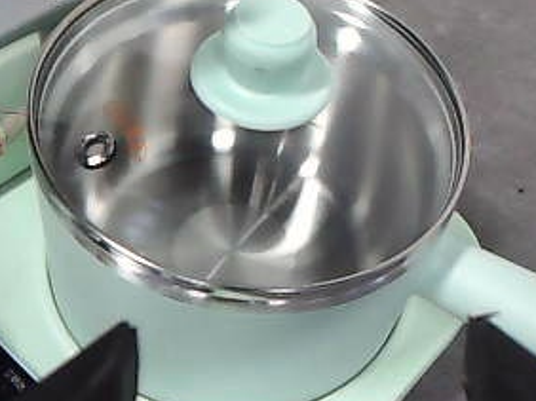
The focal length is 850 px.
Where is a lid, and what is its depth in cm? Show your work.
Location: (295, 90)
Opposite edges: (31, 137), (464, 137)
Span in the image = 464 - 31 = 433 px
True span ~ 15.2 cm
Depth = focal length * true span / span in the image = 850 * 15.2 / 433 = 29.8 cm
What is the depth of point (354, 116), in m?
0.339
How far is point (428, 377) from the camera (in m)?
0.407
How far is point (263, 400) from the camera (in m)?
0.314
